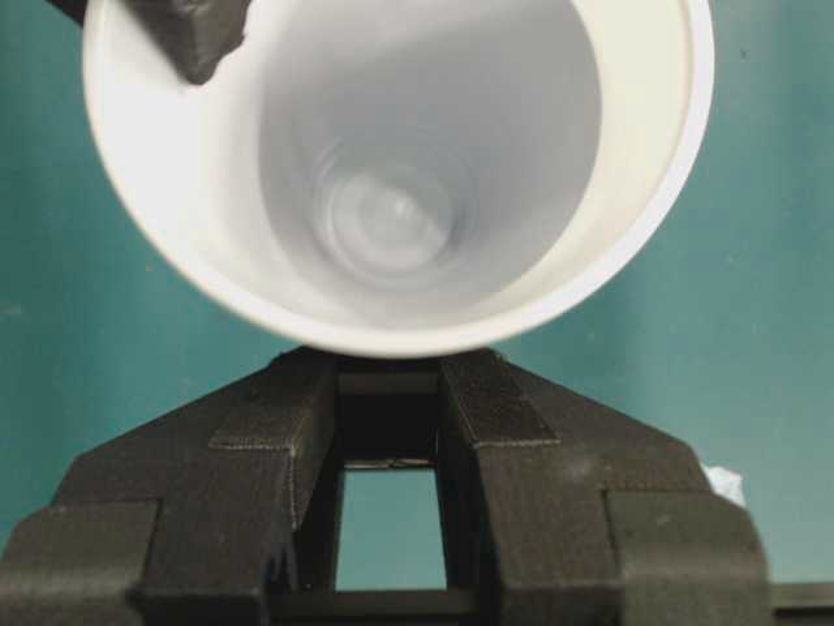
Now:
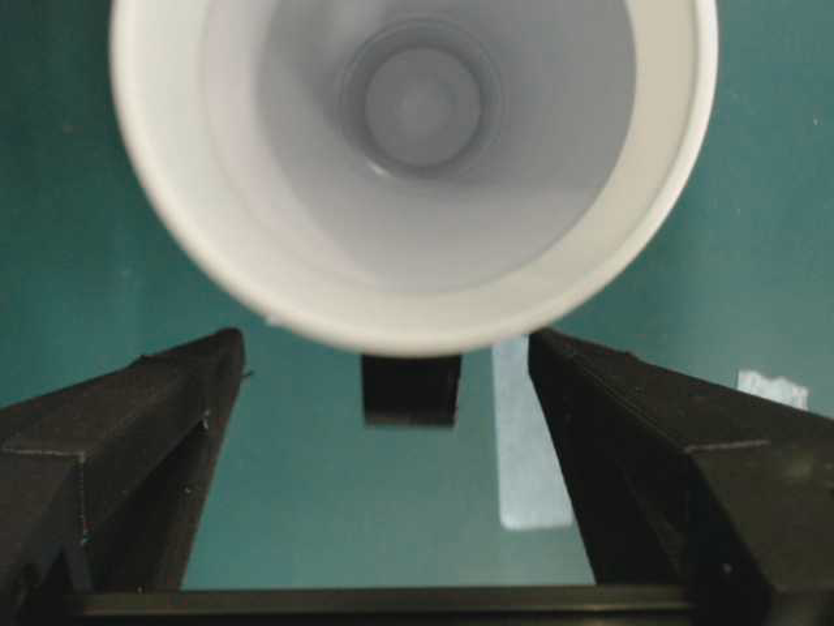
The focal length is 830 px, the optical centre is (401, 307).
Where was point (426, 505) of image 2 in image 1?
[426, 569]
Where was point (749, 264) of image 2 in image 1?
[683, 367]
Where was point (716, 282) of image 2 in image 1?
[656, 381]
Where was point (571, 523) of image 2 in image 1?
hidden
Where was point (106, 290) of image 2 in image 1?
[167, 389]
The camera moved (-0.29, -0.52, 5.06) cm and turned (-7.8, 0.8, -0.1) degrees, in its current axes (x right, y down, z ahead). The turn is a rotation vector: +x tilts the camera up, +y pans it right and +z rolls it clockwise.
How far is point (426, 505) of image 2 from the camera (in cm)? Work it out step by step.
Match in image 1: (426, 569)
Lens distortion: small
Corrected for the turn = (426, 569) rotated by (7.8, -0.8, 0.1) degrees = (413, 449)
Parallax in y = 449 - 505 = -56 px
Pixels from centre = 449 - 307 = 142 px
Depth = (focal length · move down - pixels from centre · move ahead) / parallax = (830 · (-0.52) - 142 · 5.06) / (-56) = (-431.6 - 718.52) / (-56) = -1150.12 / (-56) = 20.5 cm
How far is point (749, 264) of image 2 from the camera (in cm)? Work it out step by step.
Match in image 1: (683, 367)
Lens distortion: small
Corrected for the turn = (683, 367) rotated by (7.8, -0.8, 0.1) degrees = (670, 254)
Parallax in x = 670 - 749 = -79 px
Pixels from centre = 670 - 401 = 269 px
Depth = (focal length · move right - pixels from centre · move ahead) / parallax = (830 · (-0.29) - 269 · 5.06) / (-79) = (-240.7 - 1361.14) / (-79) = -1601.84 / (-79) = 20.3 cm
